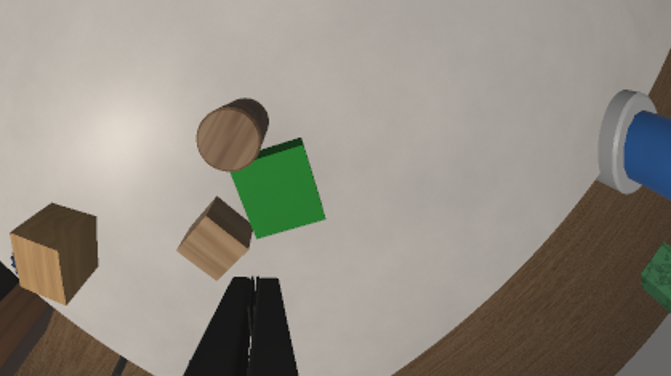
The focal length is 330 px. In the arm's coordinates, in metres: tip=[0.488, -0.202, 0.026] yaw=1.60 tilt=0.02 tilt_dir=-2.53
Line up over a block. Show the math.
Block: pixel (279, 189)
Spot straight below the gripper: (265, 218)
Offset right in the picture ≈ 0.006 m
Offset up in the picture ≈ 0.017 m
Picture right, in the arm's axes = (cos(yaw), sin(yaw)) = (cos(1.60), sin(1.60)) = (-0.029, 1.000)
Picture up, in the arm's axes = (-sin(yaw), cos(yaw)) = (-1.000, -0.029)
Move = offset right × picture right + offset up × picture up = 0.006 × (-0.029, 1.000) + 0.017 × (-1.000, -0.029) = (-0.017, 0.006) m
New position = tip + move = (0.488, -0.202) + (-0.017, 0.006) = (0.471, -0.196) m
Length of the move = √((-0.017)² + 0.006²) = 0.018 m
Lined up already (within 0.02 m)? 0.018 < 0.02, so yes
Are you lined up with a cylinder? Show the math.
Cylinder: pixel (233, 135)
Spot straight below the gripper: (265, 218)
Offset right in the picture ≈ -0.011 m
Offset up in the picture ≈ 0.051 m
Picture right, in the arm's axes = (cos(yaw), sin(yaw)) = (cos(1.60), sin(1.60)) = (-0.029, 1.000)
Picture up, in the arm's axes = (-sin(yaw), cos(yaw)) = (-1.000, -0.029)
Move = offset right × picture right + offset up × picture up = -0.011 × (-0.029, 1.000) + 0.051 × (-1.000, -0.029) = (-0.051, -0.012) m
New position = tip + move = (0.488, -0.202) + (-0.051, -0.012) = (0.437, -0.214) m
Length of the move = √((-0.051)² + (-0.012)²) = 0.052 m
Lined up (within 0.02 m)? 0.052 ≥ 0.02, so no
